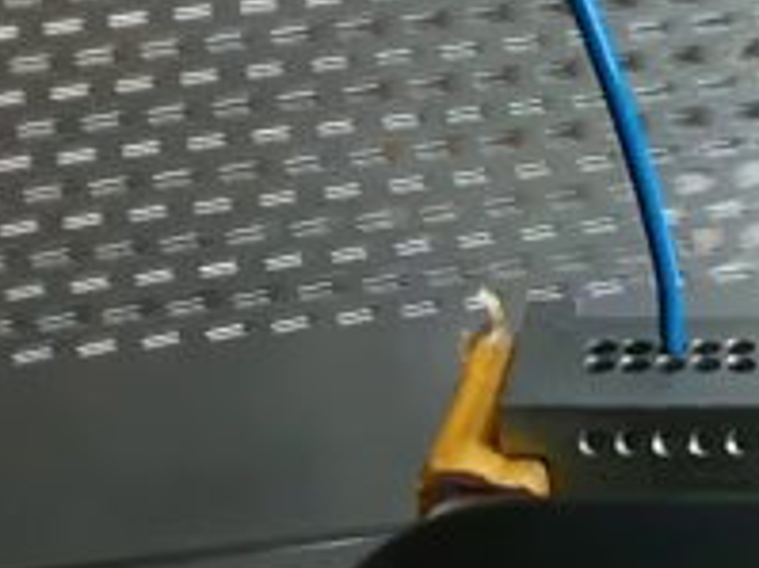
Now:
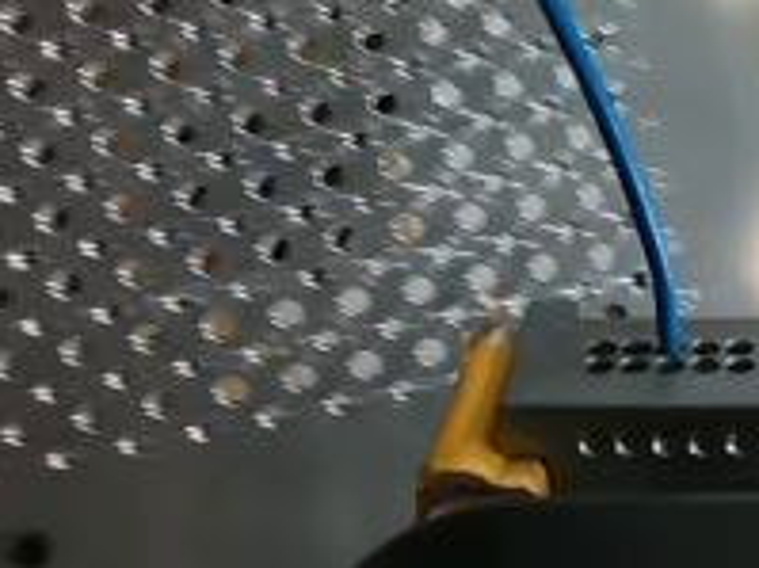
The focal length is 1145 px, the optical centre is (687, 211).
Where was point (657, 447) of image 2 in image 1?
moved
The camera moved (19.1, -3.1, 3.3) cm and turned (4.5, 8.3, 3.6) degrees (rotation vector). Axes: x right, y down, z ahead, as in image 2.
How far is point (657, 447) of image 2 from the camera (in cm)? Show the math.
Same point in image 1: it moved, so can't triangulate
Depth ≈ 11.2 cm
